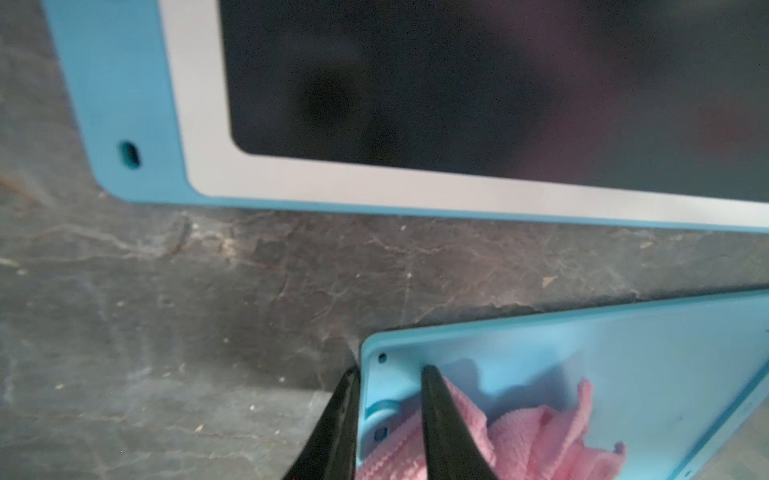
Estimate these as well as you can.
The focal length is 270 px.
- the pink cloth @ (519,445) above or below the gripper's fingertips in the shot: below
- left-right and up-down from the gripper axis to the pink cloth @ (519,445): 5 centimetres right / 3 centimetres down
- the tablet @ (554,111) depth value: 7 centimetres
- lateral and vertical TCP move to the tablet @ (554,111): 4 centimetres right / 8 centimetres up
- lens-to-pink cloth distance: 11 centimetres
